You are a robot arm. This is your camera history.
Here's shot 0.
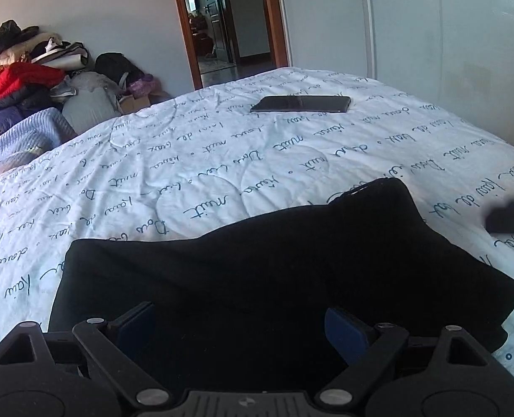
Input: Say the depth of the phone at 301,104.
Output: Somewhere near 46.9 centimetres.
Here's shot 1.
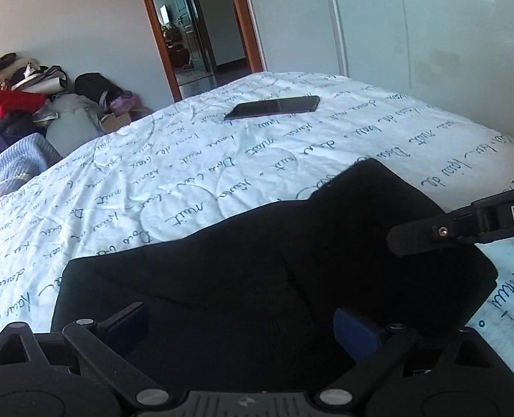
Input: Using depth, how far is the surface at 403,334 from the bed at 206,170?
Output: Just about 31.2 centimetres.
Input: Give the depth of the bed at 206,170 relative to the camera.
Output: 36.7 centimetres, roughly.
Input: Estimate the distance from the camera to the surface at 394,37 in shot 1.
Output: 67.5 centimetres from the camera.
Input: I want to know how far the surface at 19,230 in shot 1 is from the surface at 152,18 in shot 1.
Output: Estimated: 230.6 centimetres.
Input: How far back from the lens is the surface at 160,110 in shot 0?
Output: Its depth is about 57.7 centimetres.
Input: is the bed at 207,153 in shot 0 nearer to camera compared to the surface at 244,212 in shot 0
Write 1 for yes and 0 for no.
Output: 0
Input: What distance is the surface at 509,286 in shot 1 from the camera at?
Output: Maybe 15.5 centimetres.
